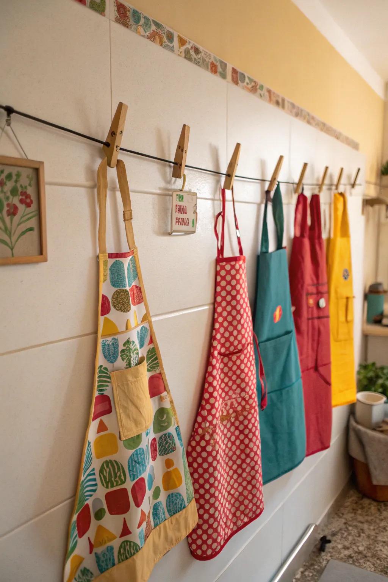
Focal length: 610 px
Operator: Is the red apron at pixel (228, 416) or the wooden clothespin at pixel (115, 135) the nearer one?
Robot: wooden clothespin
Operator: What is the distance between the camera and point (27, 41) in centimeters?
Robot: 91.9
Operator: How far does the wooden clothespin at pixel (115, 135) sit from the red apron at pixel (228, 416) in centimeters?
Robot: 65.2
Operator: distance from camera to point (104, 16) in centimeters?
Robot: 101.8
